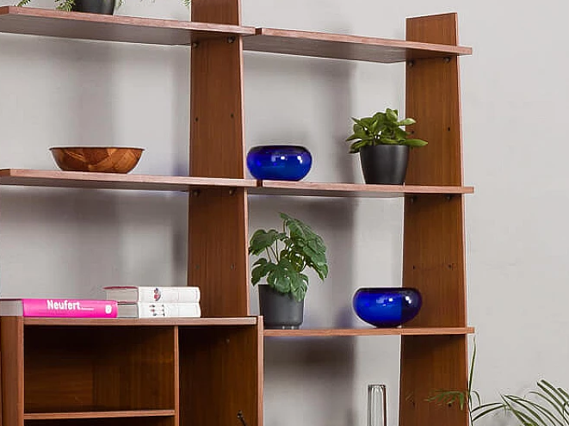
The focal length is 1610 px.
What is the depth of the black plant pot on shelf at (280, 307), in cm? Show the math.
Opposite edges: (259, 307), (304, 307)
Real size ≈ 14.5 cm
Apparent size = 304 - 259 = 45 px
Distance = focal length × real size / apparent size = 1610 × 14.5 / 45 = 518.8 cm
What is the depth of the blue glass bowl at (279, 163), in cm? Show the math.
Opposite edges: (246, 162), (312, 162)
Real size ≈ 21.4 cm
Apparent size = 312 - 246 = 66 px
Distance = focal length × real size / apparent size = 1610 × 21.4 / 66 = 522.0 cm
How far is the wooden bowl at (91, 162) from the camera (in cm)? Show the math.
Opposite edges: (50, 153), (143, 153)
Real size ≈ 27.1 cm
Apparent size = 143 - 50 = 93 px
Distance = focal length × real size / apparent size = 1610 × 27.1 / 93 = 469.2 cm
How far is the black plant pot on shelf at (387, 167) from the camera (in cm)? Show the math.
Opposite edges: (357, 153), (410, 153)
Real size ≈ 17.9 cm
Apparent size = 410 - 357 = 53 px
Distance = focal length × real size / apparent size = 1610 × 17.9 / 53 = 543.8 cm
